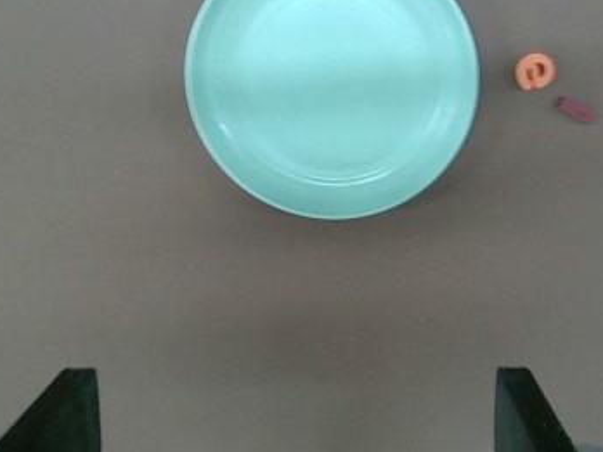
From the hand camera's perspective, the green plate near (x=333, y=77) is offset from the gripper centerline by 2.8 inches up.
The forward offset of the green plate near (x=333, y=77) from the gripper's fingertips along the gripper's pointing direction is 12.5 inches.
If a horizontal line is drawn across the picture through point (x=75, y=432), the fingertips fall above it.
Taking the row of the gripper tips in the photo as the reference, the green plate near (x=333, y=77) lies above it.
